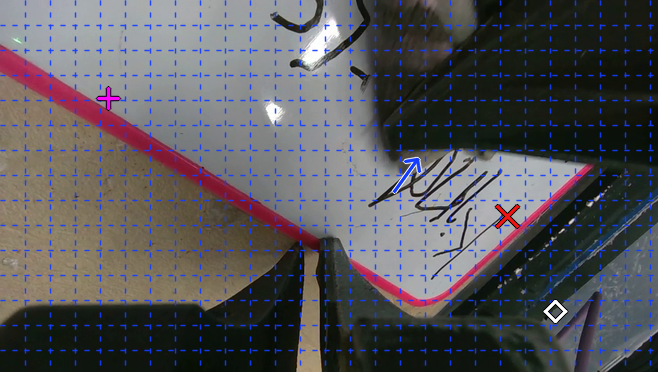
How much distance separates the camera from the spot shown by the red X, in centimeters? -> Looking through the camera, the spot shown by the red X is about 19.5 centimeters away.
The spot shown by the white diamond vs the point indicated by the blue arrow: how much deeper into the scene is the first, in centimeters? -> Measured from the camera, the spot shown by the white diamond sits behind the point indicated by the blue arrow by 17.6 centimeters.
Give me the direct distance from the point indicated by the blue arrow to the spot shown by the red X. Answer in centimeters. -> The Euclidean distance from the point indicated by the blue arrow to the spot shown by the red X measures 9.1 centimeters.
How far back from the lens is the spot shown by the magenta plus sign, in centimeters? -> From where the picture was taken, the spot shown by the magenta plus sign is about 8.8 centimeters away.
